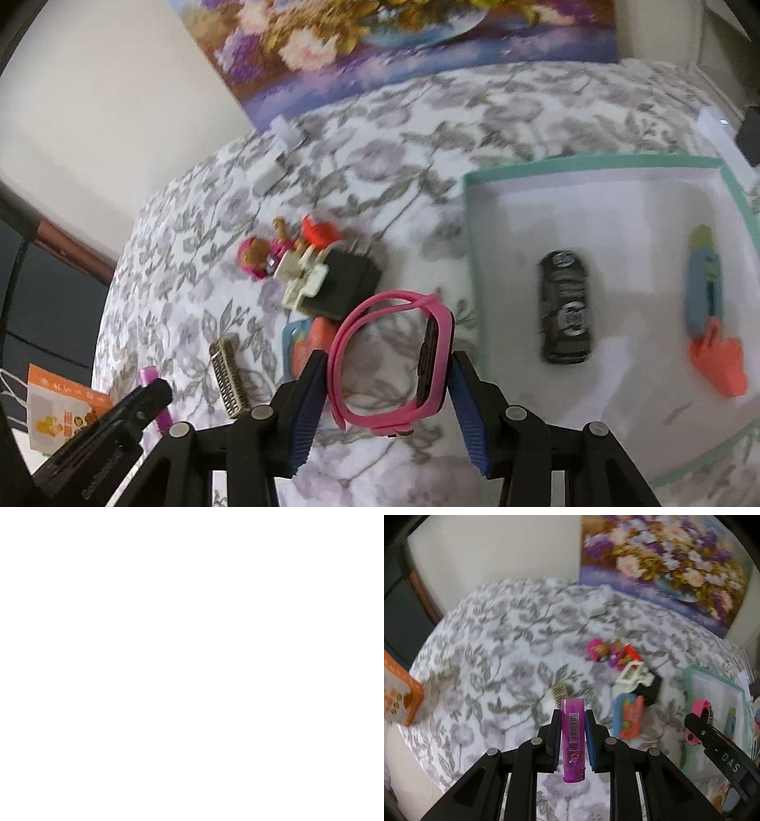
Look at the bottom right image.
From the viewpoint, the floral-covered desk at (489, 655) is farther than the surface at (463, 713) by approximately 56 millimeters.
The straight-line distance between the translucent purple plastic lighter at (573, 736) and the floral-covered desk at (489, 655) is 255 millimeters.
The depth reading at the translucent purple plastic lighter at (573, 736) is 112 millimeters.
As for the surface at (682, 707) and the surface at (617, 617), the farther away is the surface at (617, 617).
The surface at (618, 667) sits 245 millimeters from the camera.
